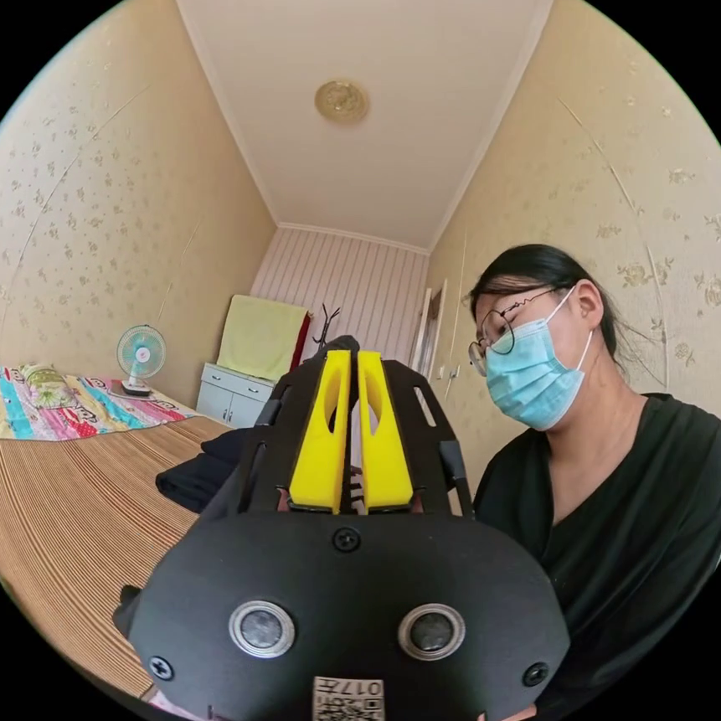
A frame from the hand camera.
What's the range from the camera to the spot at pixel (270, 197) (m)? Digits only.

2.66

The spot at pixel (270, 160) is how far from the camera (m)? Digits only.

2.00

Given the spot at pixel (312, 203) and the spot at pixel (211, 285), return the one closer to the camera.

spot at pixel (211, 285)

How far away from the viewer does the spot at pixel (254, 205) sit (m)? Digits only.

2.57

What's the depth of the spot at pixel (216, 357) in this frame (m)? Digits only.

2.74

